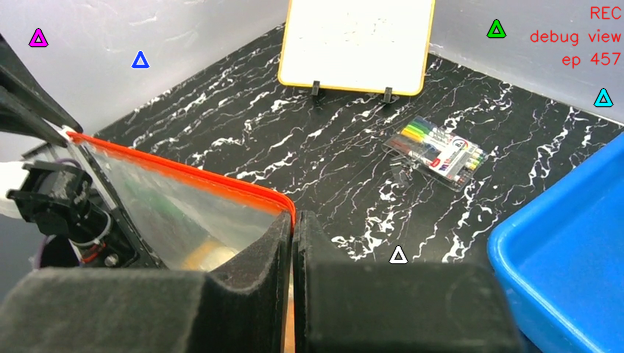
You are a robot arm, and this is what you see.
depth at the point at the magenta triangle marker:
57.6 cm
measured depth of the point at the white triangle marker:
45.4 cm
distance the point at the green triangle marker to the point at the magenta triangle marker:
86.0 cm
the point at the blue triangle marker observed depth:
71.5 cm
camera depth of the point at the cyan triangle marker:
56.3 cm
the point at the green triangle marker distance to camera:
61.7 cm
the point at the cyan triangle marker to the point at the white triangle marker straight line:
48.2 cm
